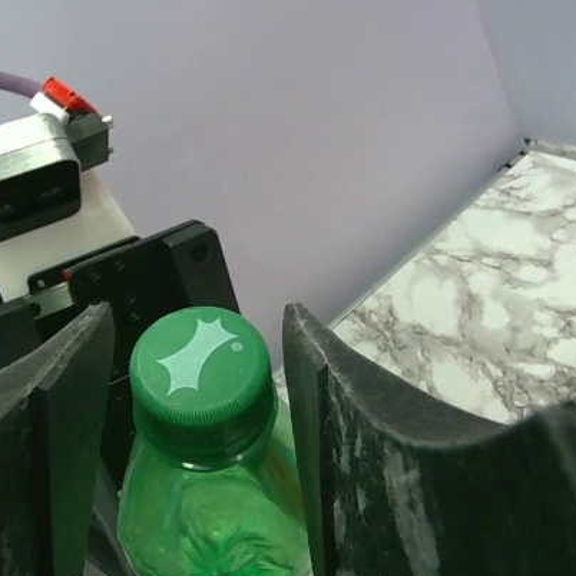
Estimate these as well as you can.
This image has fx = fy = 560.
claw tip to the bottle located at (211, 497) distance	4.4 centimetres
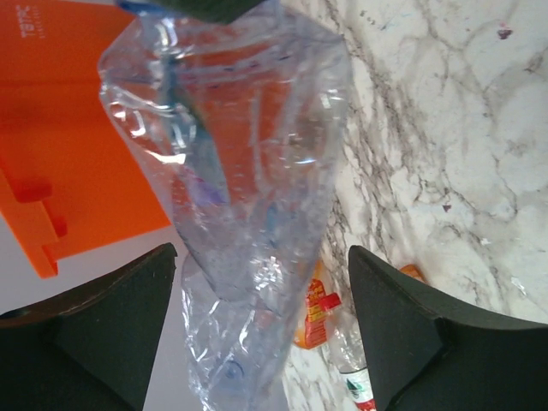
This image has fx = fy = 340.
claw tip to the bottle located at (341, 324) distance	36.6 centimetres
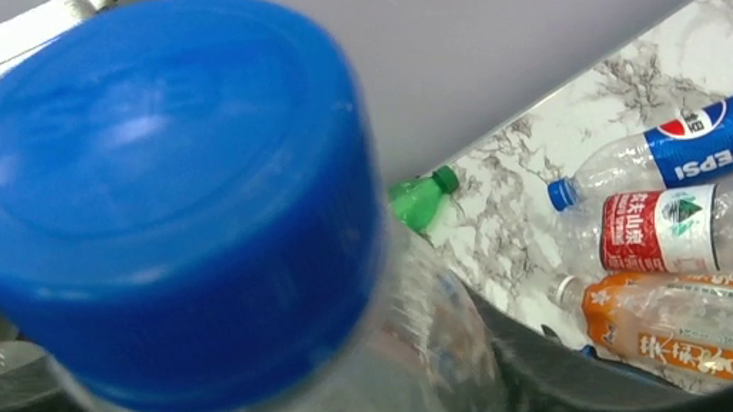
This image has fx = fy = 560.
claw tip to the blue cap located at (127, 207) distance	9.0 centimetres
